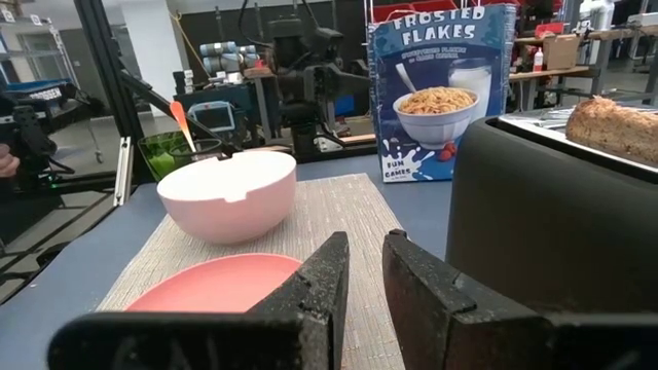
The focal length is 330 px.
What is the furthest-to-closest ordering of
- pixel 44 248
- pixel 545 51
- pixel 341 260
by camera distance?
pixel 545 51
pixel 44 248
pixel 341 260

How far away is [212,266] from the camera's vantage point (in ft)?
1.107

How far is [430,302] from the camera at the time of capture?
2.60 inches

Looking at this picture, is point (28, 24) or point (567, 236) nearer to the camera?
point (567, 236)

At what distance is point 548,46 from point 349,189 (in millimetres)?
3348

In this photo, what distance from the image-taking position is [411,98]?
0.509 metres

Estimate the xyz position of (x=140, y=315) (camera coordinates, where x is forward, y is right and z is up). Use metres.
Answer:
(0.035, -0.020, -0.014)

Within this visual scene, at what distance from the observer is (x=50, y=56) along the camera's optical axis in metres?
3.518

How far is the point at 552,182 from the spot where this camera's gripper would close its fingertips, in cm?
9.2

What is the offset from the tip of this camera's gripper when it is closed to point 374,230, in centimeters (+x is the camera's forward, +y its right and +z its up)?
(33.2, 4.9, -3.9)

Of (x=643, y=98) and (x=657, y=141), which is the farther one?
(x=643, y=98)

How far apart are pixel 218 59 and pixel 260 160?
103.67 inches

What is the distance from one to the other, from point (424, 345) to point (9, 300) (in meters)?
0.510

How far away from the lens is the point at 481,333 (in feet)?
0.159

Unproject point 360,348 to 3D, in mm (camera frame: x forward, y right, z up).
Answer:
(273, 25, -133)

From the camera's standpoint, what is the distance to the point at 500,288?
177 millimetres

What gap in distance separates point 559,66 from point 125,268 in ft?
12.035

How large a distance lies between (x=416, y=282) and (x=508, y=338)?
31mm

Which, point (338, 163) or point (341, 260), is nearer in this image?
point (341, 260)

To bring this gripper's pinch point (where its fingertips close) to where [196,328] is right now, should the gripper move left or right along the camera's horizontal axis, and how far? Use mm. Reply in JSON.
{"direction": "left", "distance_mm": 24}

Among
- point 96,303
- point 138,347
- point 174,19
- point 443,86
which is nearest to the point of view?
point 138,347

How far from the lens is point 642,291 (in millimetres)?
102

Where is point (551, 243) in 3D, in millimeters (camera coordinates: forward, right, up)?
(136, 92, -23)

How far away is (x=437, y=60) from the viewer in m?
0.465

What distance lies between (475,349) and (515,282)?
134 mm

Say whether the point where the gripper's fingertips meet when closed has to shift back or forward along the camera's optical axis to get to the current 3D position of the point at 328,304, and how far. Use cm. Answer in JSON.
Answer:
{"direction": "back", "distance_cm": 4.9}

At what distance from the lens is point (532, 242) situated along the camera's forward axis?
0.148 metres
